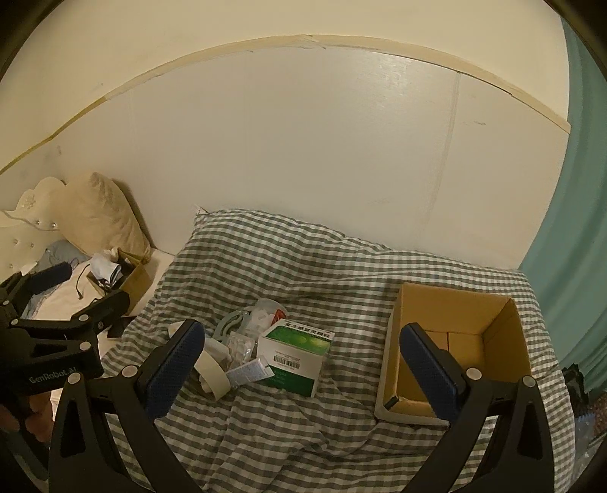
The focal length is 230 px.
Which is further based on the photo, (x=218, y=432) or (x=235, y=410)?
(x=235, y=410)

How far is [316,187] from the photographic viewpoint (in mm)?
457

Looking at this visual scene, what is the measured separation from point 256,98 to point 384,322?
0.48 meters

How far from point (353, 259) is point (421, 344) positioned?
1.158 feet

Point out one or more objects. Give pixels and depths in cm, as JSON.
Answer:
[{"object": "white tube", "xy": [250, 372], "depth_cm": 27.0}, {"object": "empty open cardboard box", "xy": [455, 341], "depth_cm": 32.8}]

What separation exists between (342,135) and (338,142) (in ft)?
0.05

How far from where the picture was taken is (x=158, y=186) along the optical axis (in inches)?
21.85

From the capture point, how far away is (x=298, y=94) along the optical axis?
13.75 inches

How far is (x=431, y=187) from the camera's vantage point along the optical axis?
0.39m

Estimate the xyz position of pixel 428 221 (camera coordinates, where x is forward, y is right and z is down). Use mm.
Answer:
(431, 257, -67)

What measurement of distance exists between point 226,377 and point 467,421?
0.941 ft

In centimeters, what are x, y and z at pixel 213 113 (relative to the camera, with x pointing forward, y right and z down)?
(40.2, -19.2, -29.4)

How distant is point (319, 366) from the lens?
0.26m

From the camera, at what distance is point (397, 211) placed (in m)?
0.44

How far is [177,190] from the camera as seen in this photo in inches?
21.48

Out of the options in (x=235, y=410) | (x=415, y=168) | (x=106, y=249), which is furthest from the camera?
(x=106, y=249)

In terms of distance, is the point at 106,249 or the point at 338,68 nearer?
the point at 338,68

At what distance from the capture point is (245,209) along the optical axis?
502 millimetres
